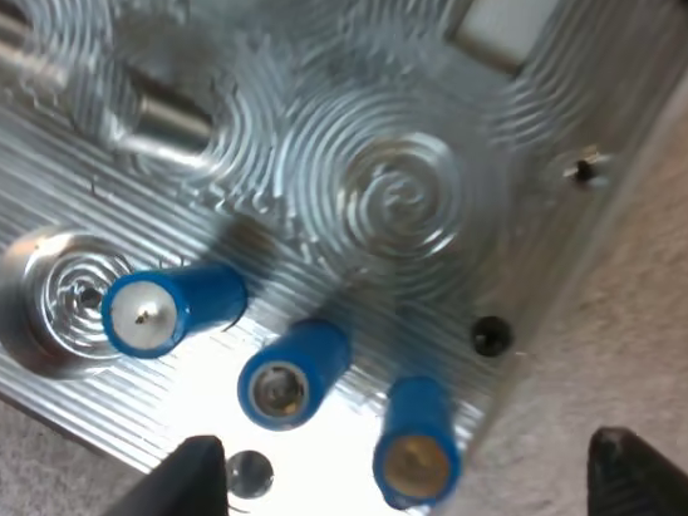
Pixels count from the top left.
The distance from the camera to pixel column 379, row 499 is 19.9cm.
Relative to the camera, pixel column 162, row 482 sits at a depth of 9.5cm.
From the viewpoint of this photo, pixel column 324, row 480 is 20.0cm away.
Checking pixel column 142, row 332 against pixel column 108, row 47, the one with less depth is pixel column 142, row 332.
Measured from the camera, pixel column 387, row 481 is 15.4cm away.
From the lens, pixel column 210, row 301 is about 16.9cm away.
